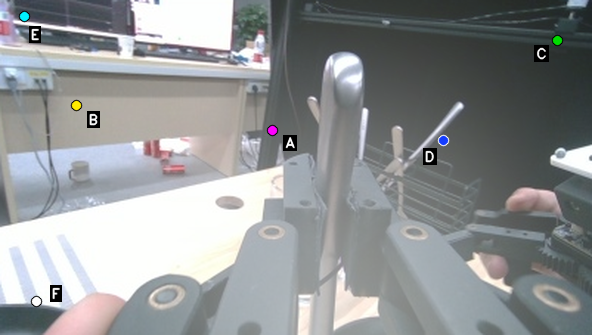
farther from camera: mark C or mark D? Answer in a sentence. That's mark D.
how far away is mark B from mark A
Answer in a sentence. I get 2.9 ft.
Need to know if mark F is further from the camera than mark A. No
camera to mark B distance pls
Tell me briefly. 4.5 ft, roughly.
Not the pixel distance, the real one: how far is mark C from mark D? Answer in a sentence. It comes to 1.4 ft.
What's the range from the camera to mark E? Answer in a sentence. Its depth is about 4.7 ft.
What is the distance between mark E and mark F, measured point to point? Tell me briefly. Just about 5.6 ft.
